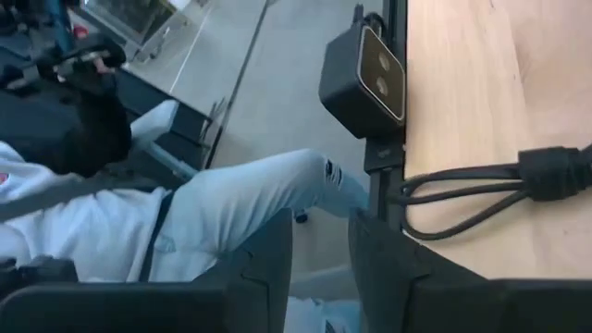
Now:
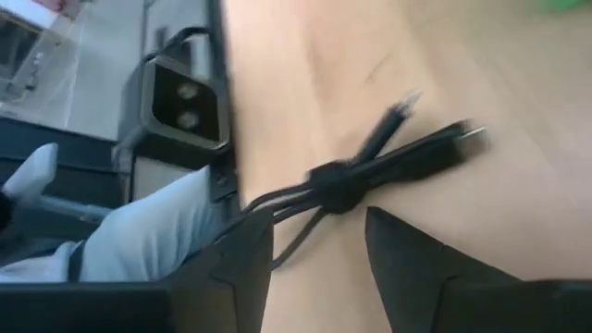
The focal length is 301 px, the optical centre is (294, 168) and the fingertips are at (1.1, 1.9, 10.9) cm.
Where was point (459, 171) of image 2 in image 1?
out of view
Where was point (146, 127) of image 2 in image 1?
[357, 81]
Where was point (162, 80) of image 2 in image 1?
[368, 46]
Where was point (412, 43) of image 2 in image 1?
out of view
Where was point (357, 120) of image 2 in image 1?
[573, 122]
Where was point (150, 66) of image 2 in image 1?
[364, 30]
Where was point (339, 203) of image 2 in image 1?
[550, 189]
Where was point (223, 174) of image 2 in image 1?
[388, 147]
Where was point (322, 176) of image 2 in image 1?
[538, 160]
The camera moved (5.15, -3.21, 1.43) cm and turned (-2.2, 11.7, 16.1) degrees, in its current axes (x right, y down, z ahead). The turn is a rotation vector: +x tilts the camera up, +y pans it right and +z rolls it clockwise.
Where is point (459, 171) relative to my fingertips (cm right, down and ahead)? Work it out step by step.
Match in image 1: out of view, so can't triangulate
Estimated depth ≈ 9.8 cm
Right of the camera = (x - centre x) · depth / focal length = (459 - 294) · 9.8 / 301 = 5.4 cm
Down from the camera = (y - centre y) · depth / focal length = (171 - 168) · 9.8 / 301 = 0.1 cm
From the fingertips = (right, down, depth) - fingertips = (5.4, 0.1, 9.8) - (1.1, 1.9, 10.9) = (4.3, -1.8, -1.1) cm
Between the fingers? no
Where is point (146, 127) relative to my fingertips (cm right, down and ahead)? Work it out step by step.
Match in image 1: (357, 81)
Lens distortion: small
Without the rotation = (357, 81) rotated by (2.2, -11.7, -16.1) degrees = (268, 64)
Shift in x = 268 - 146 = 122 px
Pixels from centre = 268 - 294 = -26 px
Depth = (focal length · move right - pixels from centre · move ahead) / shift = (301 · 5.15 - (-26) · 1.43) / 122 = (1550.15 - (-37.18)) / 122 = 1587.33 / 122 = 13.0 cm
Right of the camera = (x - centre x) · depth / focal length = (146 - 294) · 13.0 / 301 = -6.4 cm
Down from the camera = (y - centre y) · depth / focal length = (127 - 168) · 13.0 / 301 = -1.8 cm
From the fingertips = (right, down, depth) - fingertips = (-6.4, -1.8, 13.0) - (1.1, 1.9, 10.9) = (-7.5, -3.7, 2.1) cm
Between the fingers? no
